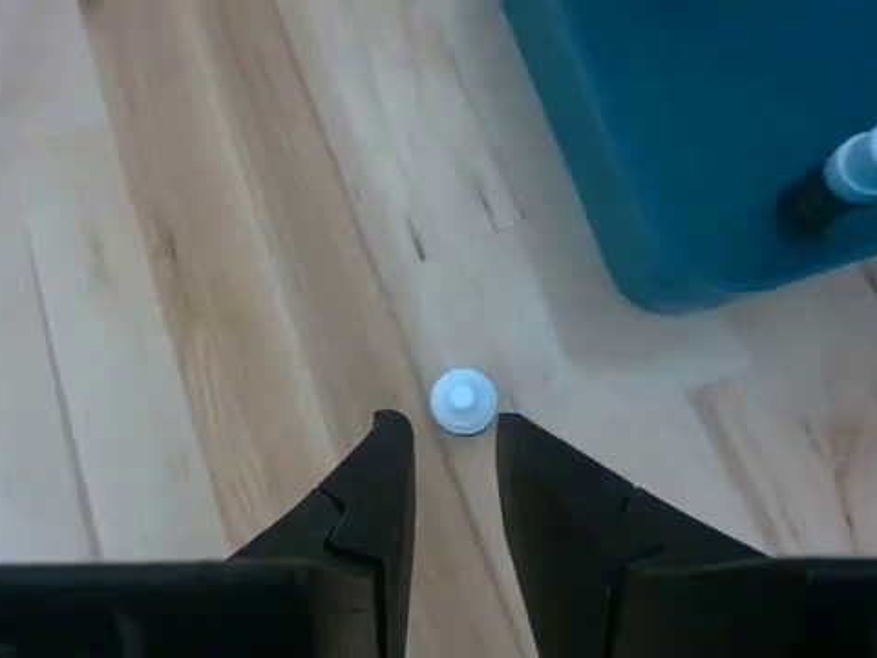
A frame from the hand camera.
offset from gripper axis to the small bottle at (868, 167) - Right by 11.1 cm, then up by 4.3 cm.
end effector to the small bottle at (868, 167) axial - 6.3 cm.
